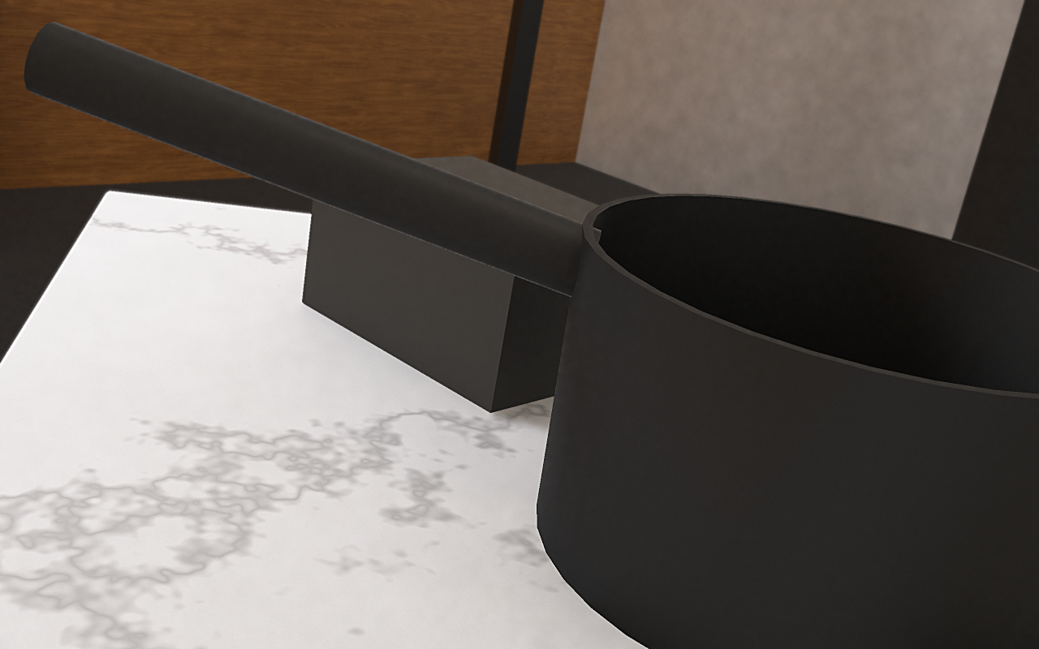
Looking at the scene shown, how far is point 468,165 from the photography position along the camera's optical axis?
53.6 cm

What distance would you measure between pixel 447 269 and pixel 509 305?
34 millimetres

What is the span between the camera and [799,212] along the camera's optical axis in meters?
0.423

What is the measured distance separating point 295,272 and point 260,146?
0.718 ft

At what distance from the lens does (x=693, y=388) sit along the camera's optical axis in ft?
0.951

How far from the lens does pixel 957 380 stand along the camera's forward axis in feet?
1.357

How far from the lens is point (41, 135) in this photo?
2.709 m

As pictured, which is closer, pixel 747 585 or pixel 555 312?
pixel 747 585

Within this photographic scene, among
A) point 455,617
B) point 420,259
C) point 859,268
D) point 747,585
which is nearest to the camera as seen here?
point 747,585

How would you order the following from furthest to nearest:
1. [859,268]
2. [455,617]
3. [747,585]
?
[859,268], [455,617], [747,585]

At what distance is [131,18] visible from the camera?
2.756 meters

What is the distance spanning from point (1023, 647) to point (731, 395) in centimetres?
10.7

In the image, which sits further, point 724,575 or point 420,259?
point 420,259

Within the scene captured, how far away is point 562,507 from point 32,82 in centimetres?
19.7

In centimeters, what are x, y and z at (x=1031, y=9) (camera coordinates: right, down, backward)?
(99.2, -61.1, -226.9)

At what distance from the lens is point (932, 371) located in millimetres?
420

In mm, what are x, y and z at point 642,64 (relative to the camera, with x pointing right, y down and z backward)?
(397, -839, -3776)

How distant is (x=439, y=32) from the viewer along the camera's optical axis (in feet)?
11.208

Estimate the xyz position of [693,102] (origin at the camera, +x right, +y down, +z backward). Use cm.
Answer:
(54.3, -69.3, -365.3)

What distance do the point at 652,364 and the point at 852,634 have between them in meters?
0.083

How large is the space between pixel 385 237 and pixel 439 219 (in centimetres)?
13.2

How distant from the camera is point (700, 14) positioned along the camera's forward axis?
359.3cm
